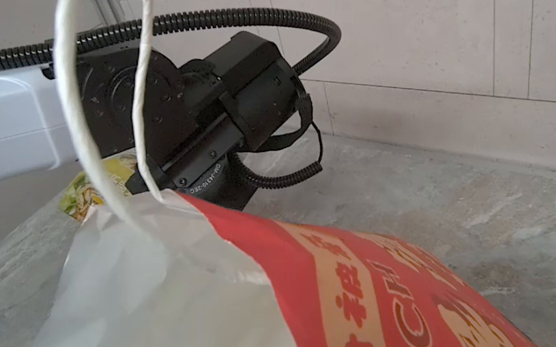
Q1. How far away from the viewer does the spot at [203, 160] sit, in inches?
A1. Somewhere near 12.8in.

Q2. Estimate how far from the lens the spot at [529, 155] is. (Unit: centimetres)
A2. It's 53.5cm away.

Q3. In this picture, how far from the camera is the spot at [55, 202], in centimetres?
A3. The camera is 77.5cm from the spot at [55, 202].

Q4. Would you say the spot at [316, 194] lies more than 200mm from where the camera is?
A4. yep

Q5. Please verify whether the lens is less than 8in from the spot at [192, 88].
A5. nope

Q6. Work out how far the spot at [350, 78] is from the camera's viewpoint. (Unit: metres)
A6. About 0.625m from the camera.

